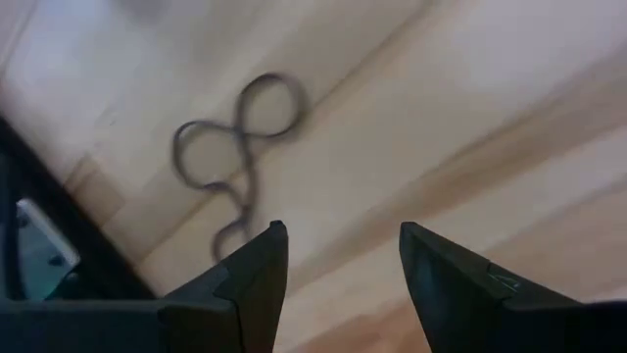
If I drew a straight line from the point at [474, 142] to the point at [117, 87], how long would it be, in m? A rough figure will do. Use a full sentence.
A straight line from the point at [474, 142] to the point at [117, 87] would be 0.18 m long.
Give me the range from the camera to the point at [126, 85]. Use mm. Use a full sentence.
The camera sees the point at [126, 85] at a depth of 169 mm.
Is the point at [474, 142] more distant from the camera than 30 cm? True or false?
false
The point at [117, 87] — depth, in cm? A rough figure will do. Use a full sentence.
The camera is separated from the point at [117, 87] by 17 cm.
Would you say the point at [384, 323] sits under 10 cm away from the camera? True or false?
false
